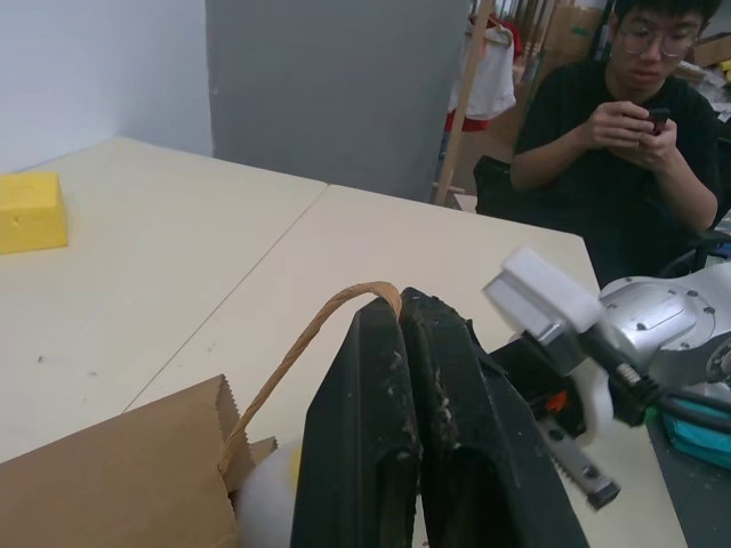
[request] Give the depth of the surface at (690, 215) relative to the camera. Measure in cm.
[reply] about 90.5 cm
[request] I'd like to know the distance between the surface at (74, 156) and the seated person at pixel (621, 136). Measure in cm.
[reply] about 92.8 cm
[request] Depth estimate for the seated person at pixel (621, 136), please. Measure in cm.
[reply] about 83.8 cm
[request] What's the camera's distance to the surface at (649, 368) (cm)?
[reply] about 21.2 cm
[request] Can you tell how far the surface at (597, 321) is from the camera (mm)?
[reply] about 153 mm
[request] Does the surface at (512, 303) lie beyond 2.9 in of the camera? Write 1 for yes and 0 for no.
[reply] 1
